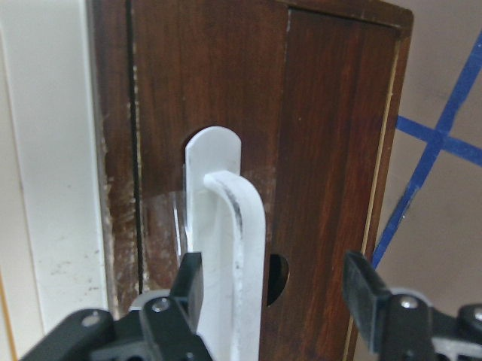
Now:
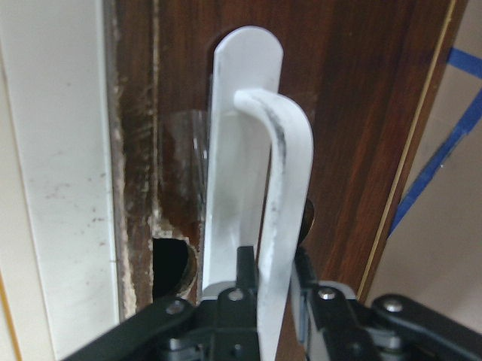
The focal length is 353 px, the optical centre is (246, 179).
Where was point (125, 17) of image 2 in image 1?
[110, 135]
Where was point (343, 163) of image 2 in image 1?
[310, 221]
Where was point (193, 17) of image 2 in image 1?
[163, 128]
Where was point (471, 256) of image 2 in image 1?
[440, 298]
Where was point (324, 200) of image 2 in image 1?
[296, 255]
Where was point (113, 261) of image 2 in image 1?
hidden
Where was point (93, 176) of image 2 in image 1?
[88, 253]
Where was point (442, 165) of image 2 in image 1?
[404, 216]
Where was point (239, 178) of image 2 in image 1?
[210, 246]
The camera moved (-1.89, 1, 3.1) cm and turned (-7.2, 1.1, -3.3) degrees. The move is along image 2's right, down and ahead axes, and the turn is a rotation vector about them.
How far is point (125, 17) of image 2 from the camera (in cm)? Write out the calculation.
Match in image 1: (110, 135)
Lens distortion: small
Corrected for the turn = (110, 135) rotated by (7.2, -1.1, 3.3) degrees = (103, 80)
Parallax in y = 80 - 17 = 63 px
Pixels from centre = 80 - 179 = -99 px
Depth = (focal length * move down - pixels from centre * move ahead) / parallax = (353 * 1 - (-99) * 3.1) / 63 = (353 - (-306.9)) / 63 = 659.9 / 63 = 10.5 cm
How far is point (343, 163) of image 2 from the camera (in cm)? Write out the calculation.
Match in image 1: (310, 221)
Lens distortion: small
Corrected for the turn = (310, 221) rotated by (7.2, -1.1, 3.3) degrees = (301, 180)
Parallax in x = 301 - 343 = -42 px
Pixels from centre = 301 - 246 = 55 px
Depth = (focal length * move right - pixels from centre * move ahead) / parallax = (353 * (-1.89) - 55 * 3.1) / (-42) = (-667.17 - 170.5) / (-42) = -837.67 / (-42) = 19.9 cm
